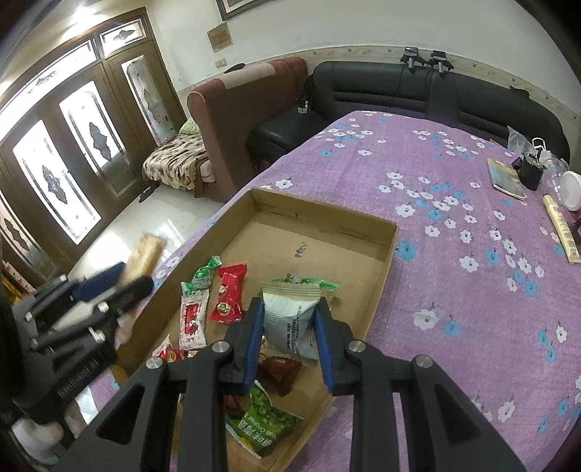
If you measured from the camera, would point column 152, row 241 or point column 389, row 118 be closer? point column 152, row 241
Taking point column 411, row 312 as the reference, how far behind it is point column 353, row 202 in depth? Roughly is fine. Don't use digits. eleven centimetres
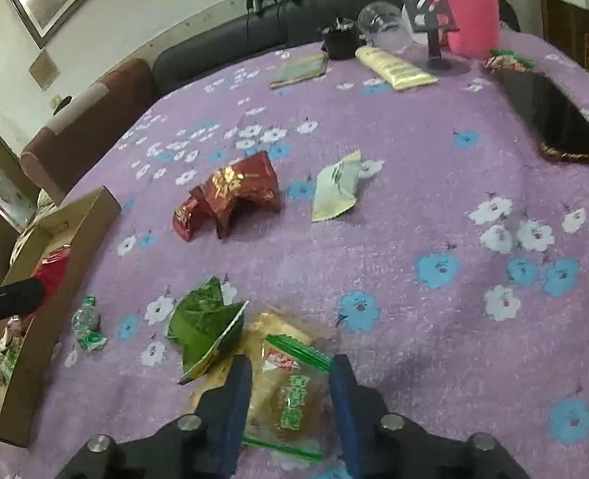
If you measured from the camera, would point column 170, row 62 or point column 357, row 441 be closer? point column 357, row 441
Taking point column 526, row 405 as the reference, how far behind it is point column 195, row 220 in depth? Roughly is fine. Don't use digits. fifteen centimetres
